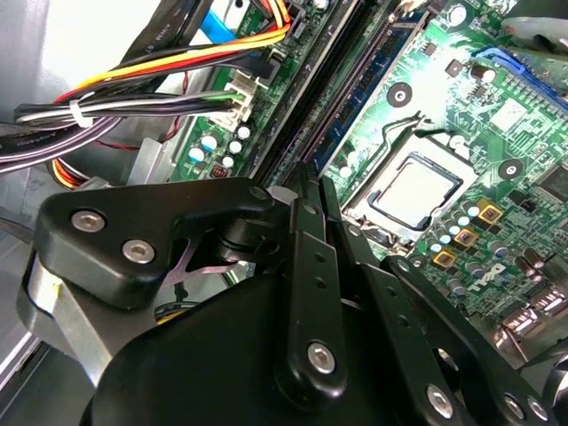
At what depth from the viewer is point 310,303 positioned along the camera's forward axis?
0.08m

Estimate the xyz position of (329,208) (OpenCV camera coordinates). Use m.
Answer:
(0.019, -0.001, 0.142)

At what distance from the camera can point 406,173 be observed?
7.22 inches

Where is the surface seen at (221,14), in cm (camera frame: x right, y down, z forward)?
(-2.8, -8.8, 15.6)

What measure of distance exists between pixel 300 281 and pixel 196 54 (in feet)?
0.27

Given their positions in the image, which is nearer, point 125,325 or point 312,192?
point 125,325

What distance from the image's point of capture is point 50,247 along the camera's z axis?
0.07 meters

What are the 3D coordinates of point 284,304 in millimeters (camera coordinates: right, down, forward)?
(0, 21, 80)

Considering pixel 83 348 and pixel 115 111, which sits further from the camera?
pixel 115 111

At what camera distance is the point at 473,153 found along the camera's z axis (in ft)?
0.59

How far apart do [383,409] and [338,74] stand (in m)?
0.14

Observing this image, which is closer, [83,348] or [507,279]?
[83,348]

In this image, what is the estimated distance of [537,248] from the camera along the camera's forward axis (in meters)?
0.21

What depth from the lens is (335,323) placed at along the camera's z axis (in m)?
0.08

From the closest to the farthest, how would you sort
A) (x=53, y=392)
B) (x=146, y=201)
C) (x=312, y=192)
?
(x=146, y=201) < (x=312, y=192) < (x=53, y=392)

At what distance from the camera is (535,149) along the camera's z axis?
178 mm

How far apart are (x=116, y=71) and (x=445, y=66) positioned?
0.14 metres

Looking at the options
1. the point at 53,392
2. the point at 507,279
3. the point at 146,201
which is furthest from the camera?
the point at 507,279

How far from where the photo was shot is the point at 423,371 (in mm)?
73

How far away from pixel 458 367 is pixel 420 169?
109 millimetres

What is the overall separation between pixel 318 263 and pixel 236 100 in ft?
0.28

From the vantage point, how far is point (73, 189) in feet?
0.56

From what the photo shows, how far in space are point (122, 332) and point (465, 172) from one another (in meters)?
0.18
